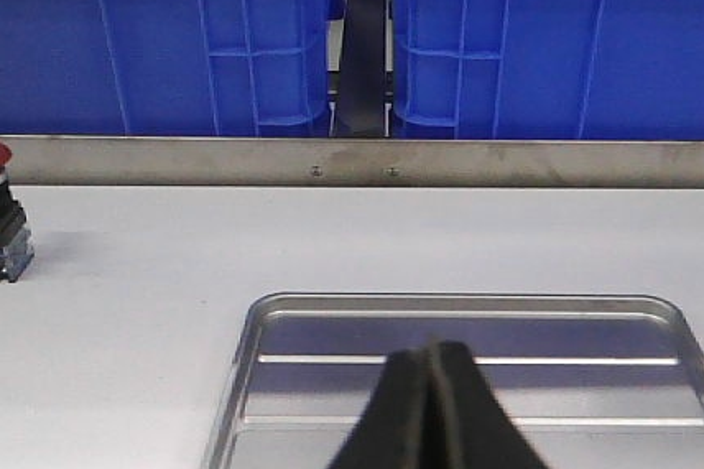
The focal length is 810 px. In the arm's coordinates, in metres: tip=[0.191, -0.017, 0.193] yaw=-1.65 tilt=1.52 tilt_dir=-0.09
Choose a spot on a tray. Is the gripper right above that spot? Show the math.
Tray: at (601, 446)
Spot straight below the gripper: below the picture
Offset right in the picture ~ 0.084 m
Offset up in the picture ~ 0.194 m
Picture right, in the arm's axes = (cos(yaw), sin(yaw)) = (cos(-1.65), sin(-1.65)) = (-0.079, -0.997)
Picture up, in the arm's axes = (-sin(yaw), cos(yaw)) = (0.997, -0.079)
Move = offset right * picture right + offset up * picture up = 0.084 * (-0.079, -0.997) + 0.194 * (0.997, -0.079) = (0.187, -0.099) m
New position = tip + move = (0.191, -0.017) + (0.187, -0.099) = (0.378, -0.116) m
Distance to move = sqrt(0.187**2 + (-0.099)**2) = 0.212 m
Lined up (within 0.02 m)? 0.212 >= 0.02, so no
